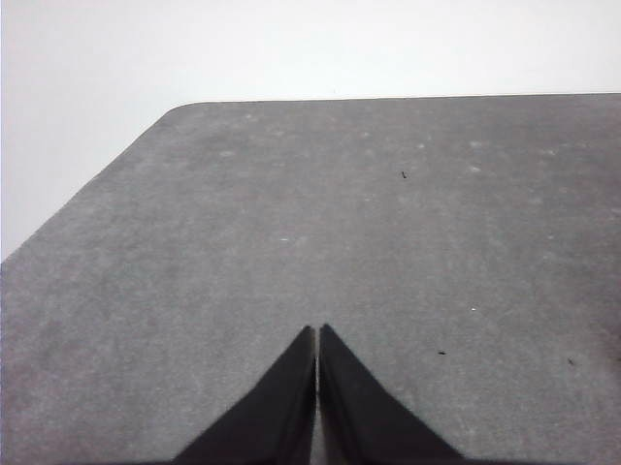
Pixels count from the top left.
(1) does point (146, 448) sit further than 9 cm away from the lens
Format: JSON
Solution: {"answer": true}
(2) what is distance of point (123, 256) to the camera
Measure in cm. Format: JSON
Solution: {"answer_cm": 36.2}
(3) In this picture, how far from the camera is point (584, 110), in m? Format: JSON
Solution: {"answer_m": 0.616}
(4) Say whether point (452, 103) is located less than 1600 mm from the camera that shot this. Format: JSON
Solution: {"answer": true}
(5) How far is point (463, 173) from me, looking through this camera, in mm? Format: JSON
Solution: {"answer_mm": 467}
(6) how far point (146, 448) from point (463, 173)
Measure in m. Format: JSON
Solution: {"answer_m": 0.383}
